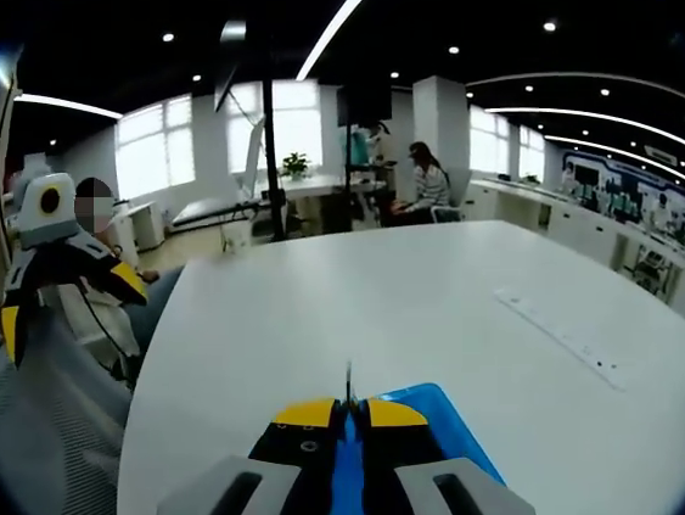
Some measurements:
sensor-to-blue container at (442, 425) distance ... 6 in
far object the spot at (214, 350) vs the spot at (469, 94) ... The spot at (469, 94)
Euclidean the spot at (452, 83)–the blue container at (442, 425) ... 173 in
